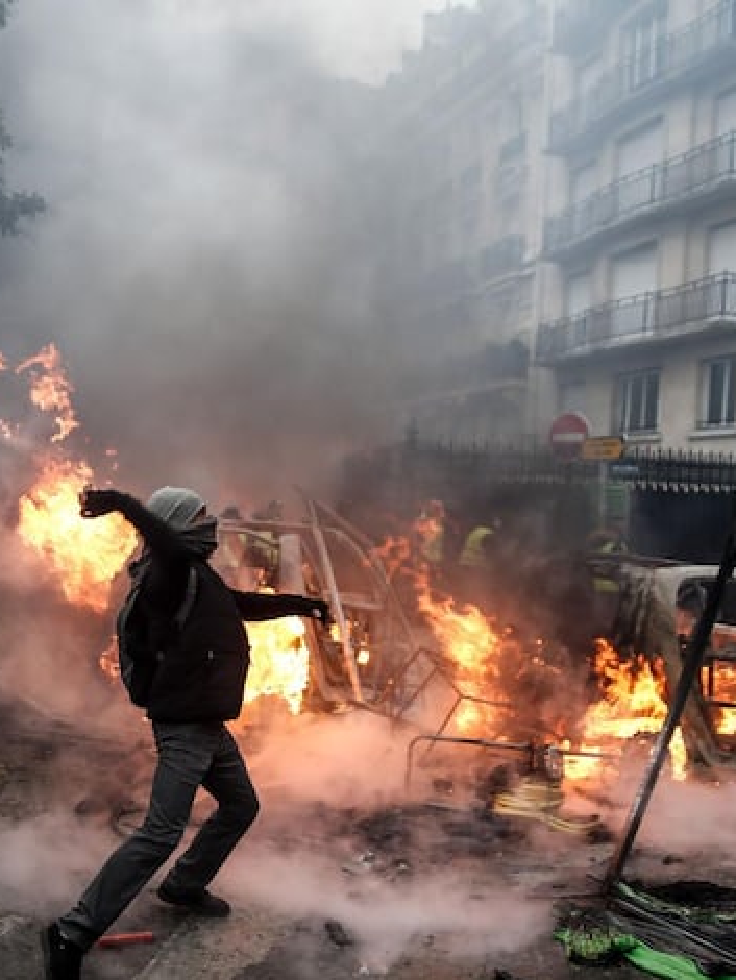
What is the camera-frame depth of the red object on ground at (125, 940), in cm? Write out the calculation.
Opposite edges: (95, 944), (155, 935)
Actual span parallel to the image plane ~ 21.8 cm
Span in pixels = sqrt((155 - 95)**2 + (944 - 935)**2) = 61 px
Focal length ~ 1000 px
Depth = focal length * actual span / span in pixels = 1000 * 21.8 / 61 = 357.4 cm
